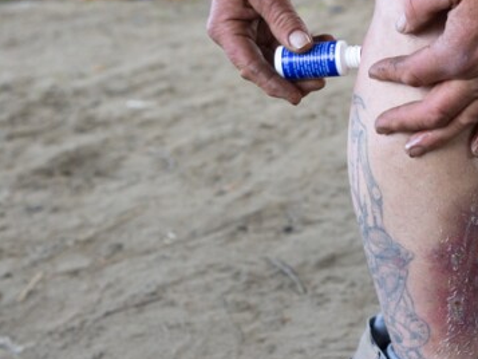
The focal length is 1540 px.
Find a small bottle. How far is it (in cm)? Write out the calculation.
Location: (317, 60)
Edge pixels: (273, 66), (359, 55)
Apparent span = √((359 − 273)² + (66 − 55)²) = 87 px
Actual span ≈ 7.8 cm
Depth = focal length × actual span / apparent span = 1540 × 7.8 / 87 = 138.1 cm
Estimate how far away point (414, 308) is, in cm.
134.8
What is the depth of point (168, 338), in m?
1.858
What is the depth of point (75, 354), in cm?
184.6
